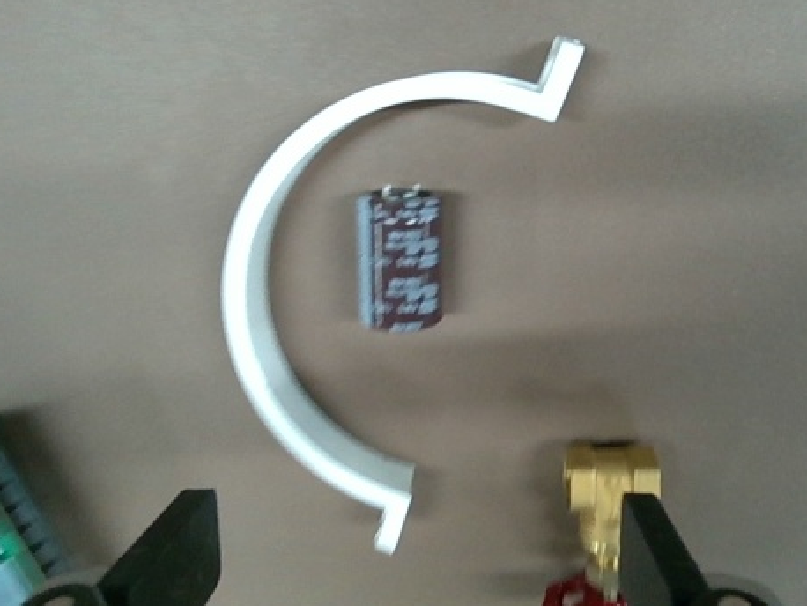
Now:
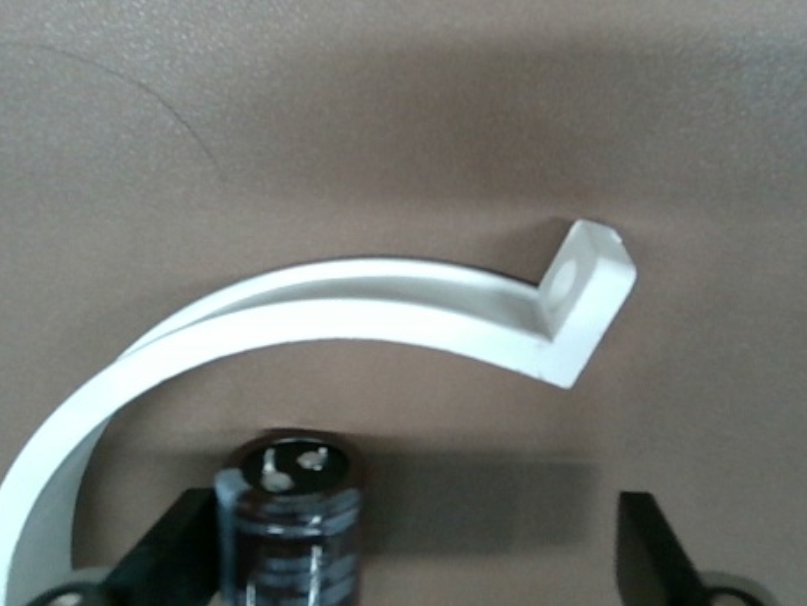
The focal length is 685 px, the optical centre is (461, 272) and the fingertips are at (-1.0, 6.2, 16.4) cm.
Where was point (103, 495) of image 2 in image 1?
[289, 237]
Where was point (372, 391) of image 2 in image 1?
[444, 158]
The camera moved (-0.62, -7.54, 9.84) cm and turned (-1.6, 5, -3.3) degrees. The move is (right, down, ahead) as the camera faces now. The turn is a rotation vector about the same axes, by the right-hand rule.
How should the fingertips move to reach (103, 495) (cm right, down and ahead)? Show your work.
In image 1: (289, 237)
Lens distortion: small
Without the rotation = (289, 237) rotated by (1.6, -5, 3.3) degrees = (226, 205)
Parallax in y = 205 − 495 = -290 px
Pixels from centre = 205 − 272 = -67 px
Depth = (focal length × move down − pixels from centre × move ahead) / parallax = (685 × (-7.54) − (-67) × 9.84) / (-290) = (-5164.9 − (-659.28)) / (-290) = -4505.62 / (-290) = 15.5 cm
Right of the camera = (x − centre x) × depth / focal length = (103 − 461) × 15.5 / 685 = -8.1 cm
Down from the camera = (y − centre y) × depth / focal length = (495 − 272) × 15.5 / 685 = 5.0 cm
From the fingertips = (right, down, depth) − fingertips = (-8.1, 5.0, 15.5) − (-1.0, 6.2, 16.4) = (-7.1, -1.2, -0.9) cm
Between the fingers? no
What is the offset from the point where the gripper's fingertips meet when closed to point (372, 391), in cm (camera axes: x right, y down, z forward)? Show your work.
In image 1: (444, 158)
Lens distortion: small
Without the rotation = (444, 158) rotated by (1.6, -5, 3.3) degrees = (391, 135)
Parallax in y = 135 − 391 = -256 px
Pixels from centre = 135 − 272 = -137 px
Depth = (focal length × move down − pixels from centre × move ahead) / parallax = (685 × (-7.54) − (-137) × 9.84) / (-256) = (-5164.9 − (-1348.08)) / (-256) = -3816.82 / (-256) = 14.9 cm
Right of the camera = (x − centre x) × depth / focal length = (372 − 461) × 14.9 / 685 = -1.9 cm
Down from the camera = (y − centre y) × depth / focal length = (391 − 272) × 14.9 / 685 = 2.6 cm
From the fingertips = (right, down, depth) − fingertips = (-1.9, 2.6, 14.9) − (-1.0, 6.2, 16.4) = (-0.9, -3.6, -1.5) cm
Between the fingers? no
